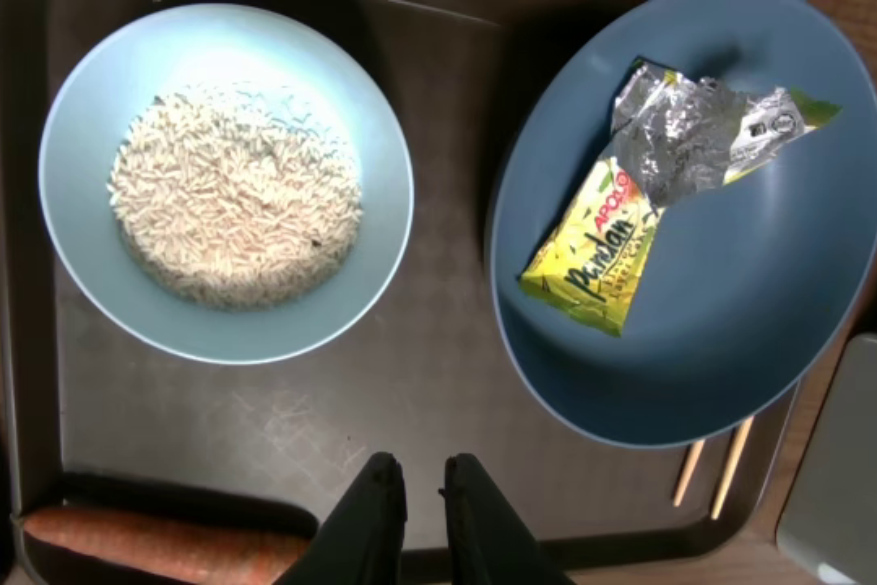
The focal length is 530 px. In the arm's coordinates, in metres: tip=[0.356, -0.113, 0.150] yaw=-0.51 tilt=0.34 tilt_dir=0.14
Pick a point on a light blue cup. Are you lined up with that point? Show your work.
Light blue cup: pixel (198, 43)
Spot straight below the gripper: (331, 303)
Offset right in the image: about -0.042 m
Offset up in the image: about 0.094 m
Image right, in the arm's axes = (cos(yaw), sin(yaw)) = (cos(-0.51), sin(-0.51)) = (0.873, -0.488)
Image up, in the arm's axes = (-sin(yaw), cos(yaw)) = (0.488, 0.873)
Move = offset right * image right + offset up * image up = -0.042 * (0.873, -0.488) + 0.094 * (0.488, 0.873) = (0.009, 0.103) m
Goal = tip + move = (0.356, -0.113) + (0.009, 0.103) = (0.365, -0.010) m
Length of the move = sqrt(0.009^2 + 0.103^2) = 0.103 m
Lined up (within 0.02 m)? 0.103 >= 0.02, so no
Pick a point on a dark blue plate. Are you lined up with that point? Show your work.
Dark blue plate: pixel (765, 244)
Spot straight below the gripper: (331, 303)
Offset right in the image: about 0.232 m
Offset up in the image: about 0.014 m
Image right, in the arm's axes = (cos(yaw), sin(yaw)) = (cos(-0.51), sin(-0.51)) = (0.873, -0.488)
Image up, in the arm's axes = (-sin(yaw), cos(yaw)) = (0.488, 0.873)
Move = offset right * image right + offset up * image up = 0.232 * (0.873, -0.488) + 0.014 * (0.488, 0.873) = (0.209, -0.101) m
Goal = tip + move = (0.356, -0.113) + (0.209, -0.101) = (0.565, -0.214) m
Length of the move = sqrt(0.209^2 + (-0.101)^2) = 0.232 m
Lined up (within 0.02 m)? 0.232 >= 0.02, so no
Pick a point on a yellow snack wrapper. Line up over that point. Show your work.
Yellow snack wrapper: pixel (582, 275)
Spot straight below the gripper: (331, 303)
Offset right in the image: about 0.124 m
Offset up in the image: about 0.001 m
Image right, in the arm's axes = (cos(yaw), sin(yaw)) = (cos(-0.51), sin(-0.51)) = (0.873, -0.488)
Image up, in the arm's axes = (-sin(yaw), cos(yaw)) = (0.488, 0.873)
Move = offset right * image right + offset up * image up = 0.124 * (0.873, -0.488) + 0.001 * (0.488, 0.873) = (0.109, -0.060) m
Goal = tip + move = (0.356, -0.113) + (0.109, -0.060) = (0.465, -0.173) m
Length of the move = sqrt(0.109^2 + (-0.060)^2) = 0.124 m
Lined up already (within 0.02 m)? 0.124 >= 0.02, so no
